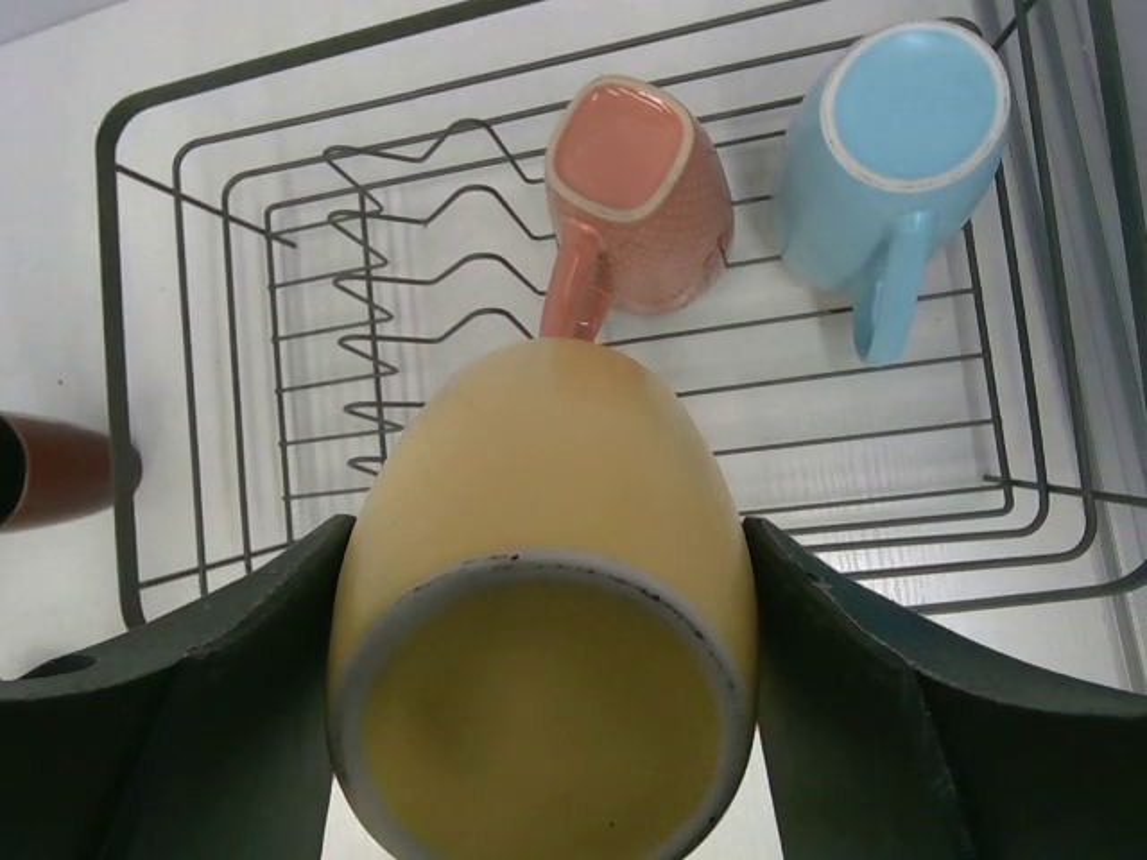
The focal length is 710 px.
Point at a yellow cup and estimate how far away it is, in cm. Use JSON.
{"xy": [543, 640], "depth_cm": 9.0}
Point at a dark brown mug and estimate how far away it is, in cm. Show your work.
Position in the image: (54, 461)
Endpoints: (56, 421), (56, 522)
Size in pixels = 522 − 421 = 101 px
Physical size ≈ 5.5 cm
Distance from the camera = focal length × physical size / size in pixels = 710 × 5.5 / 101 = 38.7 cm
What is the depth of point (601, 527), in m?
0.090
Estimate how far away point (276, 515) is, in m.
0.417
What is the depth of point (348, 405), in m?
0.402
